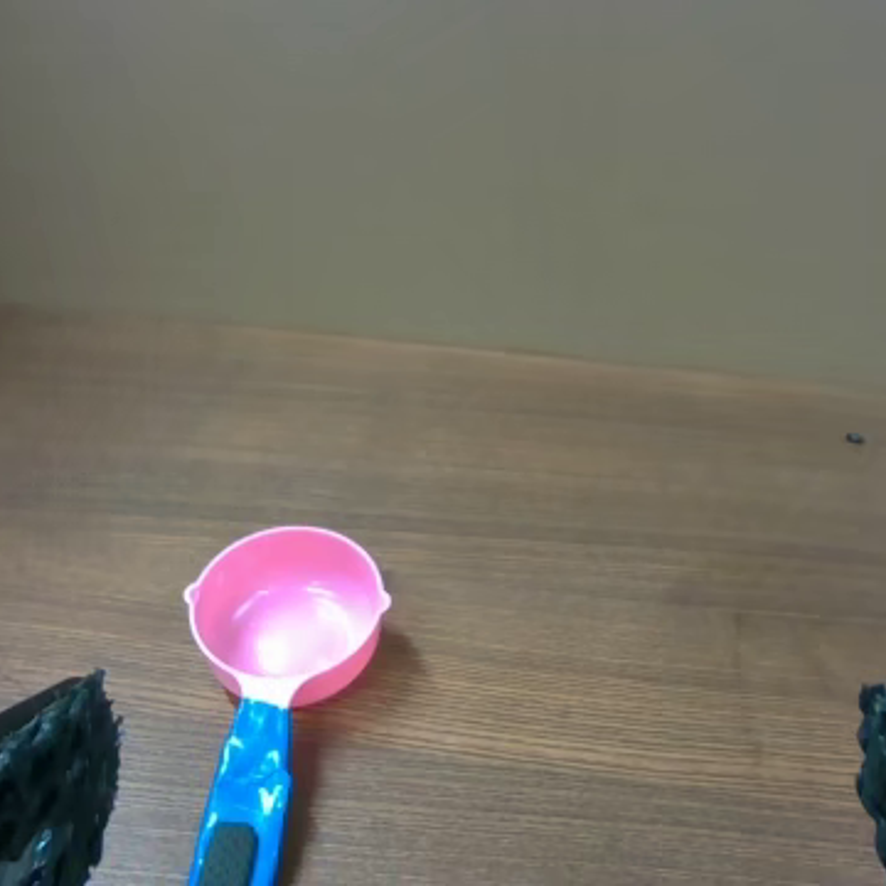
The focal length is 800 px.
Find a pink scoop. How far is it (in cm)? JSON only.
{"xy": [289, 601], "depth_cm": 32.8}
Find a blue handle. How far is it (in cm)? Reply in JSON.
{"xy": [249, 791], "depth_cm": 25.2}
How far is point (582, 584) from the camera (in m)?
0.388
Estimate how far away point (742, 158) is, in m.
0.545
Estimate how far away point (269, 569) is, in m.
0.327
